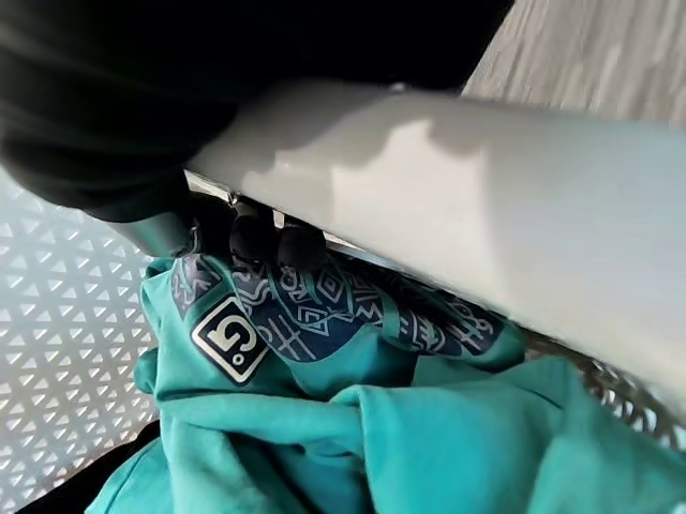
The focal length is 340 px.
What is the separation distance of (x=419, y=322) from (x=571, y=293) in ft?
0.218

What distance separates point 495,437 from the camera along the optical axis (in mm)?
108

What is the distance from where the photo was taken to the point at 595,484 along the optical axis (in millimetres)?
112

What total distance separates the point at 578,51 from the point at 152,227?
1314 millimetres

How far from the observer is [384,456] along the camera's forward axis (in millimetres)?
98

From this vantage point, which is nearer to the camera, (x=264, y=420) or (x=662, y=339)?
(x=662, y=339)

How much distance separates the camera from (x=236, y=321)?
0.374ft

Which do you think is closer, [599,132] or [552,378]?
[599,132]

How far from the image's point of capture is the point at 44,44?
45 millimetres

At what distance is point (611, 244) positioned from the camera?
0.160 feet

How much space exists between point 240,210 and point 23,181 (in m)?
0.052

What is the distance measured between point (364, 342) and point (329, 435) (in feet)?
0.103

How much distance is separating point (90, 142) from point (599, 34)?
1.322m

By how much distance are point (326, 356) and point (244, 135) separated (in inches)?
2.84

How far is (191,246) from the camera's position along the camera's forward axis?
108 millimetres

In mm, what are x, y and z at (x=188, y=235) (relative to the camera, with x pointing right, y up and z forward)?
(-44, 12, 106)

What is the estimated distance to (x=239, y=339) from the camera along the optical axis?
0.375ft

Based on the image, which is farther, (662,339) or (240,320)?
(240,320)

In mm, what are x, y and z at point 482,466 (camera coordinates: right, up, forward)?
(49, -60, 105)

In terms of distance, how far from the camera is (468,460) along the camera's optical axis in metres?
0.104

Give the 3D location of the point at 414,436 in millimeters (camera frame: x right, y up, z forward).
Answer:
(26, -49, 100)
